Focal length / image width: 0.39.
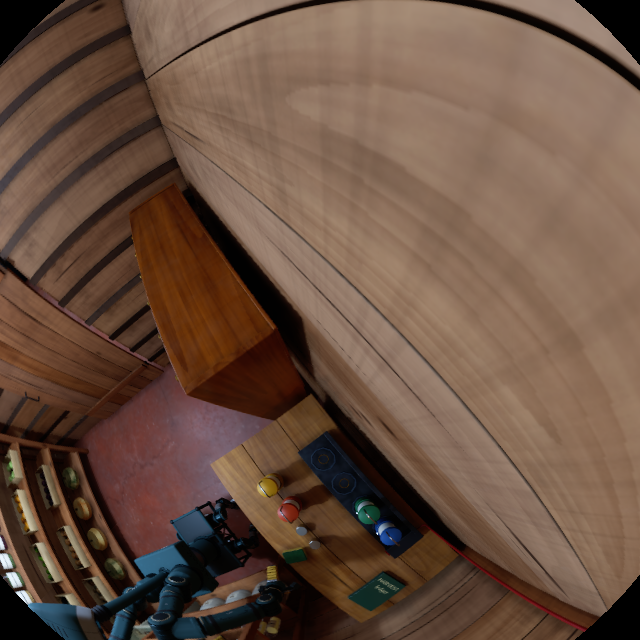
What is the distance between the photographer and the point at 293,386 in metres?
1.001

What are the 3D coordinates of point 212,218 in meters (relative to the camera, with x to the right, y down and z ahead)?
(-0.460, -0.434, 0.925)

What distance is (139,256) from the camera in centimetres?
67.7

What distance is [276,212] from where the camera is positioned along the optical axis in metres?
0.305

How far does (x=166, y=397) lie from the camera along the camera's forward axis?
1.890m

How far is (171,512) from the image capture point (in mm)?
1412

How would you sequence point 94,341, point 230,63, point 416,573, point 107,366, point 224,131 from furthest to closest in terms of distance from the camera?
point 107,366 > point 94,341 > point 416,573 > point 224,131 > point 230,63

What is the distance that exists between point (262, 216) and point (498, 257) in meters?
0.347

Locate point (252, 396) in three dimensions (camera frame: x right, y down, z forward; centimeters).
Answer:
(-22.1, 25.0, 76.0)

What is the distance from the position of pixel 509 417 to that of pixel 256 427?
1.933 metres

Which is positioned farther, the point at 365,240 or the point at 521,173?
the point at 365,240

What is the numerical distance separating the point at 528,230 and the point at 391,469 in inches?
48.12

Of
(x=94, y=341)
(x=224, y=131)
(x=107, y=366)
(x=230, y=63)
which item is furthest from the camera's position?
(x=107, y=366)

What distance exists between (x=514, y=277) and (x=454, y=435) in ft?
0.766

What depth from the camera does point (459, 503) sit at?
15.74 inches

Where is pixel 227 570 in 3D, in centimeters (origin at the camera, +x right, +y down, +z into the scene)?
(-58.1, 157.3, 88.9)

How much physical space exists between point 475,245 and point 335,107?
118 mm

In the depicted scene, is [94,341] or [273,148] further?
[94,341]

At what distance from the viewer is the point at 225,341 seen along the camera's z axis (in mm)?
531

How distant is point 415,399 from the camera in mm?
290

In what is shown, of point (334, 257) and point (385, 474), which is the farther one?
point (385, 474)

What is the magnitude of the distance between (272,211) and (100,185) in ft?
3.725

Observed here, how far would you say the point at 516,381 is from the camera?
4.91 inches
